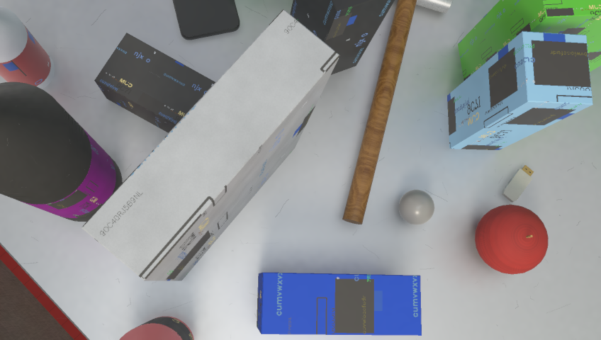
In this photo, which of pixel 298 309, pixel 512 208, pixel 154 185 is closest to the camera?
pixel 154 185

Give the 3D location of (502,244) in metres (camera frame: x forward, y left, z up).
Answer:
(0.650, -0.229, -0.085)

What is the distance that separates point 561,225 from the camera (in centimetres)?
73.6

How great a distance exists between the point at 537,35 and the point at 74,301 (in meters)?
0.57

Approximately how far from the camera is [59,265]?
654 millimetres

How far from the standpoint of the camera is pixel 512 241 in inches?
25.46

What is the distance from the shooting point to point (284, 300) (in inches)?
22.75

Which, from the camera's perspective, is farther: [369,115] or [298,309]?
[369,115]

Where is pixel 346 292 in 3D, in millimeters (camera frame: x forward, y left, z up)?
(587, -47, -126)

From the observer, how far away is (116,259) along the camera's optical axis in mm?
662

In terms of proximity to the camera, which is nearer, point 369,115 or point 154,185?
point 154,185

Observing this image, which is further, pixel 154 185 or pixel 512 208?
pixel 512 208

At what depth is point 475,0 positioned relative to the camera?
78.2cm

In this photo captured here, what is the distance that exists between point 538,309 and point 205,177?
0.51m

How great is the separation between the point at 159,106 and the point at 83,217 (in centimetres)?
14.7

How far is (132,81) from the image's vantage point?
635 mm

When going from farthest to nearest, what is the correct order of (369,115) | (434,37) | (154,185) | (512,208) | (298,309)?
(434,37) > (369,115) > (512,208) > (298,309) > (154,185)

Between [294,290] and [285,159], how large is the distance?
0.600 ft

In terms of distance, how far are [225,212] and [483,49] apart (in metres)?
0.38

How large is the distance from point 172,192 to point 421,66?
0.47m

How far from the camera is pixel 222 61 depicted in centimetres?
72.3

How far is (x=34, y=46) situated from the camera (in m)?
0.62

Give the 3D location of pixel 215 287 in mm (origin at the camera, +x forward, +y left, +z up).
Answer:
(670, 100, -137)
